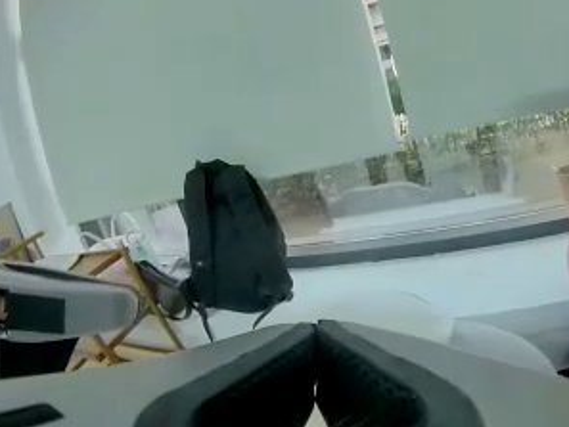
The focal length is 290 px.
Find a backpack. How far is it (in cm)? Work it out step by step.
Location: (236, 240)
Edges: (214, 160), (241, 311)
Apparent size = √((241 − 214)² + (311 − 160)²) = 153 px
Actual size ≈ 48.5 cm
Depth = focal length × actual size / apparent size = 290 × 48.5 / 153 = 91.9 cm
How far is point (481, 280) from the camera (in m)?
0.704
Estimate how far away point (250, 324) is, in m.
0.826
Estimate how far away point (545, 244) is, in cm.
74.7
